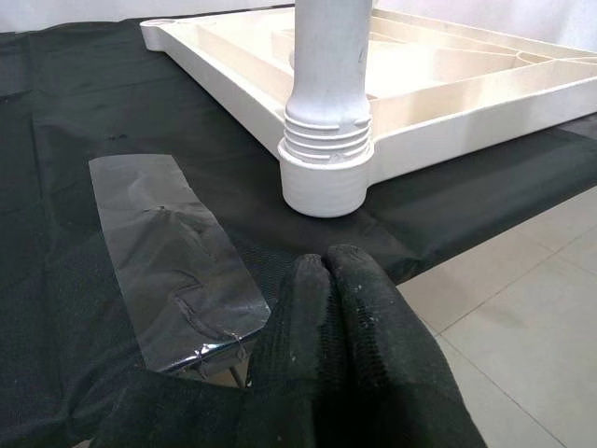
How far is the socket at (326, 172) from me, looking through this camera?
about 18.4 centimeters
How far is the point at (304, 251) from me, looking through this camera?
about 18.1 centimeters
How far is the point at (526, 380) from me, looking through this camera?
about 81.8 centimeters
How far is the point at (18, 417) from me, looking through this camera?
about 11.8 centimeters
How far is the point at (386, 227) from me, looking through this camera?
about 19.8 centimeters
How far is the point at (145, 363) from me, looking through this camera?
about 13.2 centimeters
